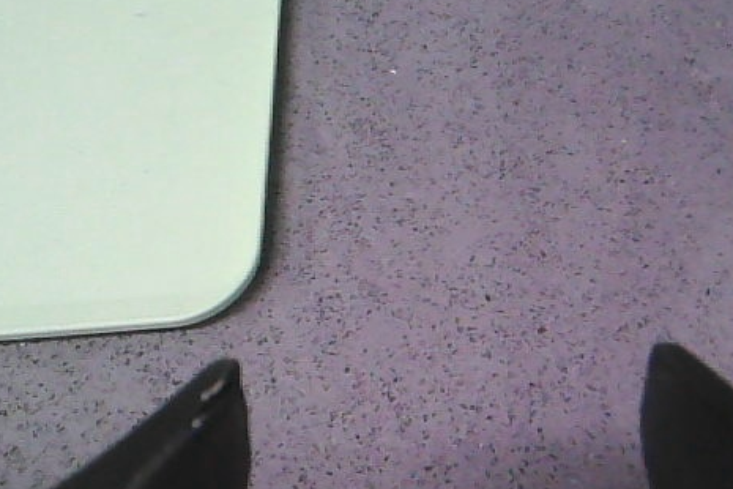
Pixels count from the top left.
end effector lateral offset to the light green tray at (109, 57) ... left by 18.7 cm
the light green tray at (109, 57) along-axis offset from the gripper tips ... 33.0 cm
